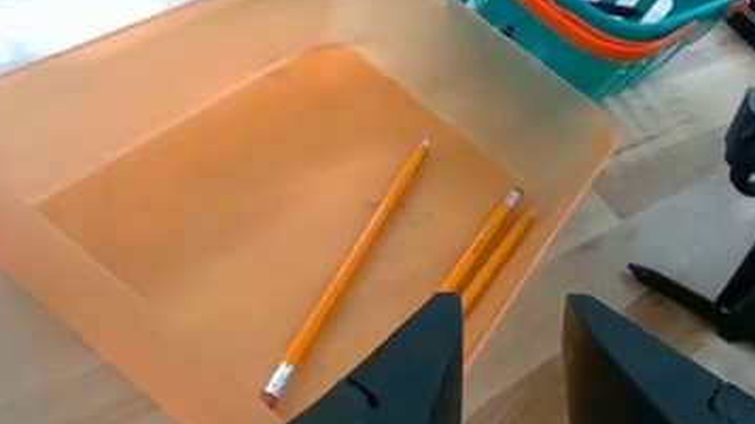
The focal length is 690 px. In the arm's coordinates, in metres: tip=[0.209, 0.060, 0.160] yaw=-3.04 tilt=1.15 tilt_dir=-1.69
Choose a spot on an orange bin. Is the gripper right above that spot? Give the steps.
Orange bin: pixel (54, 140)
Spot straight below the gripper: below the picture
Gap right in the picture ≈ -0.118 m
Gap up in the picture ≈ 0.142 m
Picture right, in the arm's axes = (cos(yaw), sin(yaw)) = (cos(-3.04), sin(-3.04)) = (-0.995, -0.101)
Picture up, in the arm's axes = (-sin(yaw), cos(yaw)) = (0.101, -0.995)
Move = gap right × picture right + gap up × picture up = -0.118 × (-0.995, -0.101) + 0.142 × (0.101, -0.995) = (0.132, -0.129) m
New position = tip + move = (0.209, 0.060) + (0.132, -0.129) = (0.341, -0.069) m
Length of the move = √(0.132² + (-0.129)²) = 0.185 m
Lined up (within 0.02 m)? 0.185 ≥ 0.02, so no
